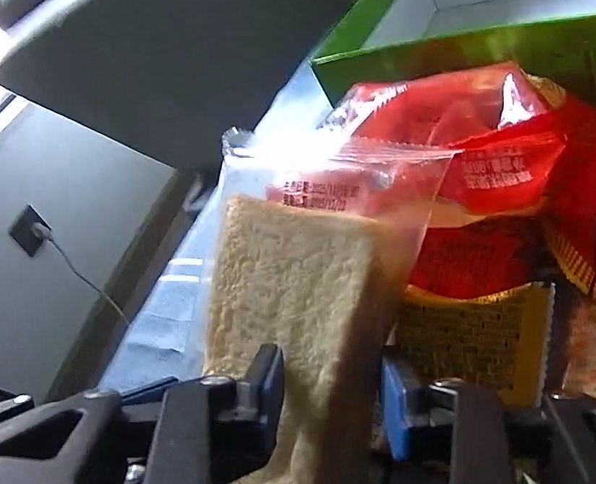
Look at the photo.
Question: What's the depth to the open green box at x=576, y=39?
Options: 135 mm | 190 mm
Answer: 190 mm

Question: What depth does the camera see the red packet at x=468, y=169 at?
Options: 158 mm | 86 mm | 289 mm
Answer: 158 mm

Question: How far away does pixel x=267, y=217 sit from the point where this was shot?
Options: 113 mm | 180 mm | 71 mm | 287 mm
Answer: 180 mm

